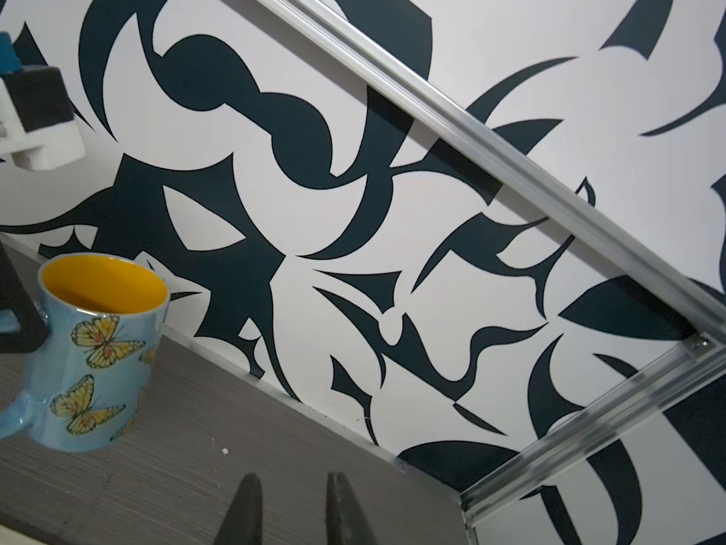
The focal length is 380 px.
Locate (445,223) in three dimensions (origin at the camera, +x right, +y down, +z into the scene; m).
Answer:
(0.092, -0.055, 0.474)

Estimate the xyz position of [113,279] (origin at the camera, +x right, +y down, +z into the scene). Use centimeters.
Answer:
(-20.1, 0.5, 27.3)

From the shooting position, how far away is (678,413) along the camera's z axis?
540 millimetres

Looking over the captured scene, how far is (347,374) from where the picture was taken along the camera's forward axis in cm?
57.4

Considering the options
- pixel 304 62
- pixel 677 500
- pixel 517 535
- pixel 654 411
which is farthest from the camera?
pixel 517 535

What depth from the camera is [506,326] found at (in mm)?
542

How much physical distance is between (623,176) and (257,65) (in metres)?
0.402

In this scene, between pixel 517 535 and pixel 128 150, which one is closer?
pixel 128 150

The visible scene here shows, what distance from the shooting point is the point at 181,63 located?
1.245ft

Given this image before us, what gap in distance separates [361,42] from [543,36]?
0.561ft

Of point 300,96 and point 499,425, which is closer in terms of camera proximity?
point 300,96

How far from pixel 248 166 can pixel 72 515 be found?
14.45 inches

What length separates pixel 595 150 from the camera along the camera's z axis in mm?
436

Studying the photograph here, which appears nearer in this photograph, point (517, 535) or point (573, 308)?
point (573, 308)

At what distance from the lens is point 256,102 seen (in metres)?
0.402

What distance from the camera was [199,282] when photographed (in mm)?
496

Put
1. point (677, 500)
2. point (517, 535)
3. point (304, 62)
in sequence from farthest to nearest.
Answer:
point (517, 535), point (677, 500), point (304, 62)

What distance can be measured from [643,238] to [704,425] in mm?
221

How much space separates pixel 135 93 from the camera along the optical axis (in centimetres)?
38.9

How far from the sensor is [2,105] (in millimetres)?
155

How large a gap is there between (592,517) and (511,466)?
0.382ft

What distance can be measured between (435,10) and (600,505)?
595 millimetres

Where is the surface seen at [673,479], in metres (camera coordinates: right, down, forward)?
(0.354, 0.225, 0.508)
